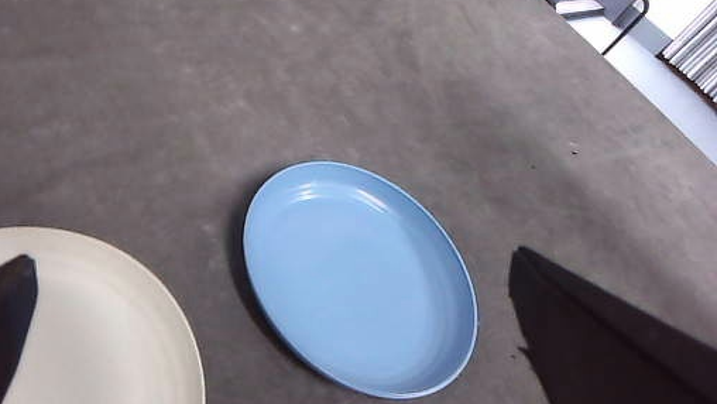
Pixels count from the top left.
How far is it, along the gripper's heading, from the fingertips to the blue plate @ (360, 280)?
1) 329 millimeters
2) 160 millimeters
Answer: 1
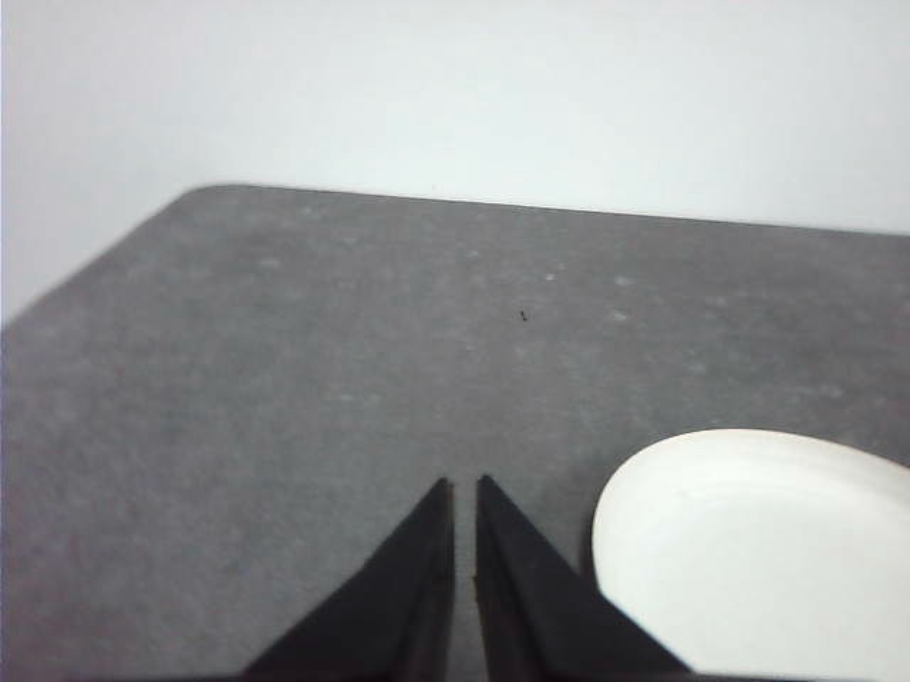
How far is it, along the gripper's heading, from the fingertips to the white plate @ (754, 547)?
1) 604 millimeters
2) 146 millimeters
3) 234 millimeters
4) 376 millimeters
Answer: 2
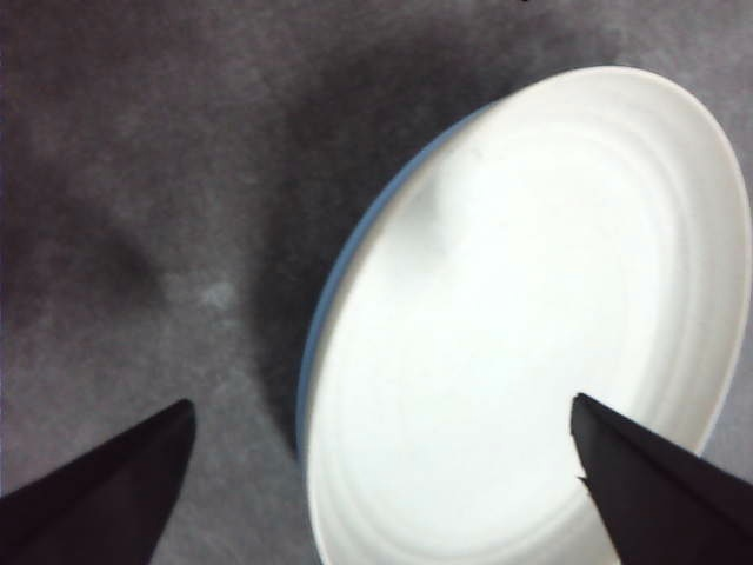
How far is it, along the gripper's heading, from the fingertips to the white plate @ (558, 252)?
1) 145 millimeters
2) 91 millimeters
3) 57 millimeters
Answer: 2
